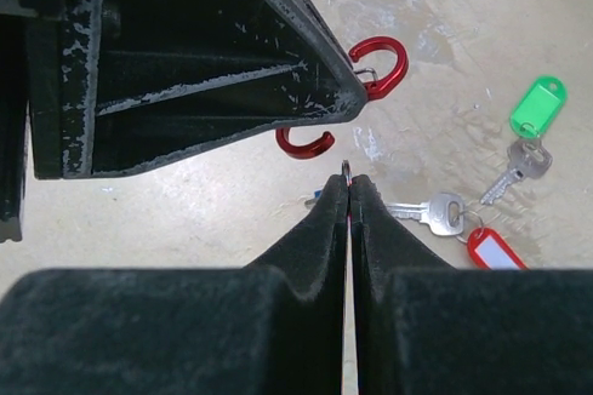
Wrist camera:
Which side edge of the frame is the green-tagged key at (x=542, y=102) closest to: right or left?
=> right
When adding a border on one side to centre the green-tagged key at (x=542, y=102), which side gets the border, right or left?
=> right
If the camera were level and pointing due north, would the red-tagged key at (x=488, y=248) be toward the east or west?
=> east
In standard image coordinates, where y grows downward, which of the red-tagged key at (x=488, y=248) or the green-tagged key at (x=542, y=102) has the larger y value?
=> the red-tagged key
